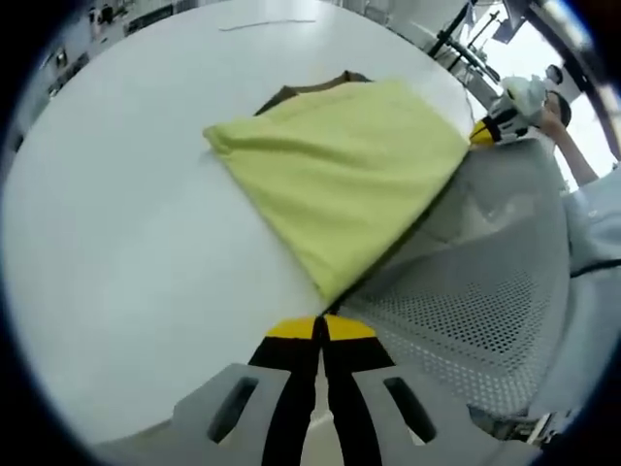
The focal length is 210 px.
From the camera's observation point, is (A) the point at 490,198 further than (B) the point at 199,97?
Yes

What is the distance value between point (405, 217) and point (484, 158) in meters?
0.299

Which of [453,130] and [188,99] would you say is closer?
[188,99]

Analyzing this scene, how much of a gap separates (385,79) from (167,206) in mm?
412

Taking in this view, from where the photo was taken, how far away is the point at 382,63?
0.338 meters

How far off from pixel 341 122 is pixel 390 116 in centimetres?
9.3

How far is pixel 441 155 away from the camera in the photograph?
26.8 centimetres

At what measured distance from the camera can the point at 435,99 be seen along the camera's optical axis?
34.3 centimetres

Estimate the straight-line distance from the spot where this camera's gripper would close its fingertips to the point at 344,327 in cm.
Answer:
3.4

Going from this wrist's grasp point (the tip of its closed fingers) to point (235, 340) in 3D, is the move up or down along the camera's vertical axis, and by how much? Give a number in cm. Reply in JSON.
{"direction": "down", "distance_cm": 3.6}

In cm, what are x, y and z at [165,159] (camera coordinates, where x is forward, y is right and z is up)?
(16.1, -16.2, 7.4)

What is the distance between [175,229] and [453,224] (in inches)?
13.20

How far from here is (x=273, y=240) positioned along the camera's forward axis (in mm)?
167

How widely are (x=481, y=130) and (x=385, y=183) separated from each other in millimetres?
268

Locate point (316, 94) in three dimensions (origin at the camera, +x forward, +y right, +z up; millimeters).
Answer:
(236, -5, 184)

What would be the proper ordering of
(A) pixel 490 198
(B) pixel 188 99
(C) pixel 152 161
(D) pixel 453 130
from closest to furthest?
(C) pixel 152 161
(B) pixel 188 99
(A) pixel 490 198
(D) pixel 453 130

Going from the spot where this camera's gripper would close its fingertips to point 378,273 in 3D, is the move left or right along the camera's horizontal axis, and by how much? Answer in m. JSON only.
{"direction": "right", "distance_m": 0.063}

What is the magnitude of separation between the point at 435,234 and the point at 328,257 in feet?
0.517

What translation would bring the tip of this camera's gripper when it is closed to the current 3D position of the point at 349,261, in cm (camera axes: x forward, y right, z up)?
(5.1, 2.8, 2.3)

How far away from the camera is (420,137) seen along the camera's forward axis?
26.5 centimetres

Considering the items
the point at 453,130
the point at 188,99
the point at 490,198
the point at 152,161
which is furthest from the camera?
the point at 453,130

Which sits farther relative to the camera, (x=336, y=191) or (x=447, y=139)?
(x=447, y=139)

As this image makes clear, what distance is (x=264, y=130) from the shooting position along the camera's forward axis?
19.5 cm

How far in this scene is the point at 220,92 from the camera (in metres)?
0.203

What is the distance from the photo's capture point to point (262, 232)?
16.7 cm

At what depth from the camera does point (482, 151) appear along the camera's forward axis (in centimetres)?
30.9

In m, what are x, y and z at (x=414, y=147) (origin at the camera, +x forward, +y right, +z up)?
(0.253, 0.133, 0.117)
